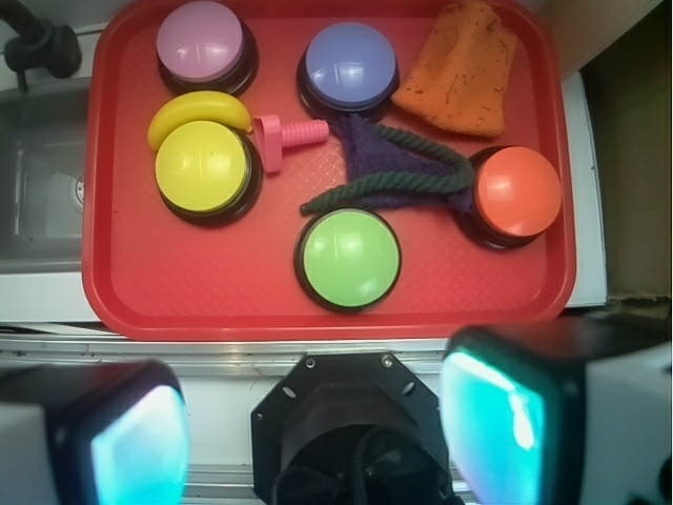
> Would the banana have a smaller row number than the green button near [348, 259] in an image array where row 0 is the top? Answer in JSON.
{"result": "yes"}
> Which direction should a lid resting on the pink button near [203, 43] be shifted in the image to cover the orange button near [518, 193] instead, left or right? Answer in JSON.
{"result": "right"}
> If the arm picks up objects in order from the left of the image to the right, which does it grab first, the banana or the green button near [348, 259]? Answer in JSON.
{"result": "the banana"}
